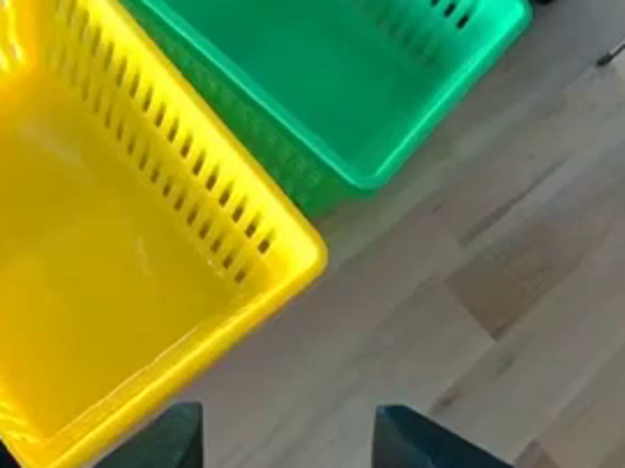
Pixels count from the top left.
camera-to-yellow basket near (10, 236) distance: 26.4cm.
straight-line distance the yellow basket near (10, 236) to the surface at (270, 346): 12.6cm.
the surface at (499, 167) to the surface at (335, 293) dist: 12.2cm.
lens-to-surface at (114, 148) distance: 28.5cm.
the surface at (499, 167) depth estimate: 41.2cm.
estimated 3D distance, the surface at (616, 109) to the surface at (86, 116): 30.9cm.
